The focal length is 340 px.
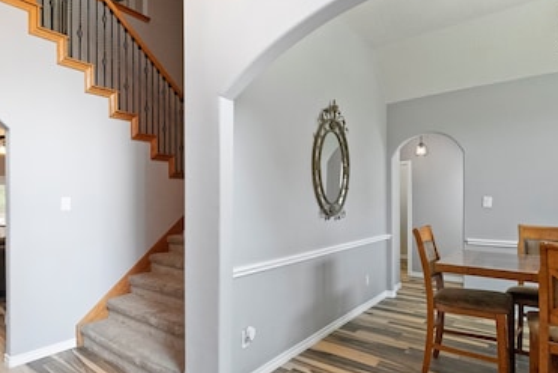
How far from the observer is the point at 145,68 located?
4.32 metres

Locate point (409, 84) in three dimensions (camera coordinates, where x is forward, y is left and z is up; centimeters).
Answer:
(464, -155, 124)

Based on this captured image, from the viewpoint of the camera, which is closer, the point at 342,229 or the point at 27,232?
the point at 27,232

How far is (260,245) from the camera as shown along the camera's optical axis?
2.38 metres

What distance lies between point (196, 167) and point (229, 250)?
1.64 ft

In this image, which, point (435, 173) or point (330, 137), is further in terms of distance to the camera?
point (435, 173)

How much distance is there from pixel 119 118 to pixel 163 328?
1.95 m

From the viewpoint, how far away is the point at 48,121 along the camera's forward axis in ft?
8.33

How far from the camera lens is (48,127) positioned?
2.53m

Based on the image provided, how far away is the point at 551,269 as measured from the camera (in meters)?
1.91

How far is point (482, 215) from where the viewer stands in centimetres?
433

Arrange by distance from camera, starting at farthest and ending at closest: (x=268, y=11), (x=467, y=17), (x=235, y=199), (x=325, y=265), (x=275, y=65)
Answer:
1. (x=467, y=17)
2. (x=325, y=265)
3. (x=275, y=65)
4. (x=235, y=199)
5. (x=268, y=11)

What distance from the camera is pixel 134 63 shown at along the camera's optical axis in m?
4.22

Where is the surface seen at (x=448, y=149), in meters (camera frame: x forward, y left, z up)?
(6.02, -2.62, 0.56)

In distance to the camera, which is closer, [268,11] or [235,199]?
[268,11]

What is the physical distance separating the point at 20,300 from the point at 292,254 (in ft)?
7.03

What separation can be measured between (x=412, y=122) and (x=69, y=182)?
406 cm

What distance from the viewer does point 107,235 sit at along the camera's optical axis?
2936 millimetres

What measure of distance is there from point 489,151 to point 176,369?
158 inches

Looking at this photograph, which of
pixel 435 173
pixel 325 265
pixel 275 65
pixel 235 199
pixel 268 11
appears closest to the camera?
pixel 268 11

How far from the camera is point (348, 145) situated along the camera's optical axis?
3.75 m

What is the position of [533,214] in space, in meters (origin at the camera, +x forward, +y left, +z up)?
(4.07, -2.60, -0.32)

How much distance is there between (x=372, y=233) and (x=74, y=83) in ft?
11.8
